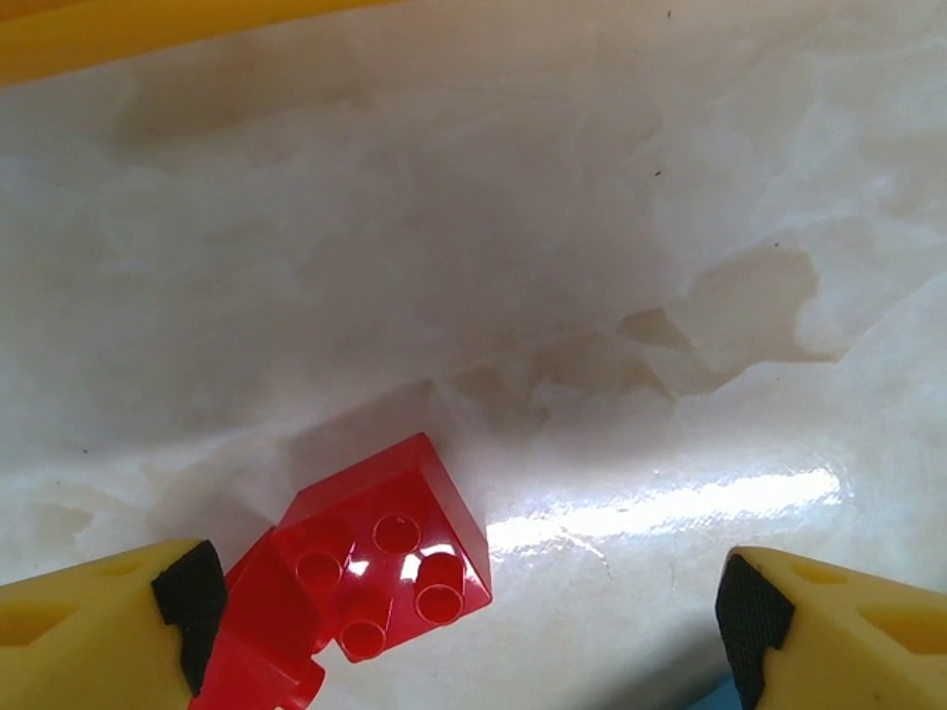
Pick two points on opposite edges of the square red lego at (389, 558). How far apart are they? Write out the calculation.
Actual size ≈ 3.5 cm
Endpoints: (343, 470), (427, 632)
Apparent size = √((427 - 343)² + (632 - 470)²) = 182 px
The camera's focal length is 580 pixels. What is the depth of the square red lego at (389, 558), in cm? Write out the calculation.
Depth = focal length · actual size / apparent size = 580 · 3.5 / 182 = 11.2 cm
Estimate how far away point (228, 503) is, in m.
0.127
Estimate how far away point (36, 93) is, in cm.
10.8
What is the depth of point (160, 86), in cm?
10.8
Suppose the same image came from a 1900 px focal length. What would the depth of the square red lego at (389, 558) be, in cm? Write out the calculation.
Depth = focal length · actual size / apparent size = 1900 · 3.5 / 182 = 36.5 cm
